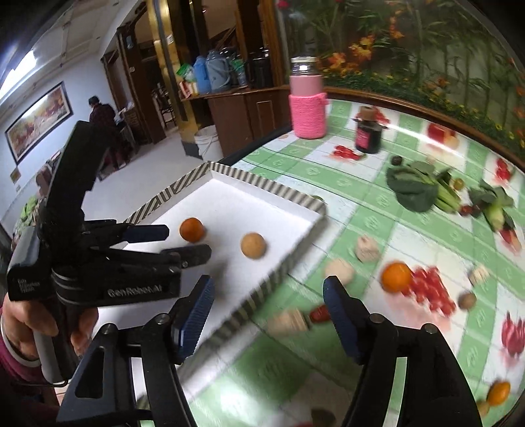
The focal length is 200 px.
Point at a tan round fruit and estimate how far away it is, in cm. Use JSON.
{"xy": [252, 243], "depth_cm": 20.4}
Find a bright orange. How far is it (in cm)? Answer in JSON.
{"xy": [396, 276], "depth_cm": 15.4}
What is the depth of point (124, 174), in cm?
234.9
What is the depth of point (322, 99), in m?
0.338
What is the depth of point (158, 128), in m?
2.969
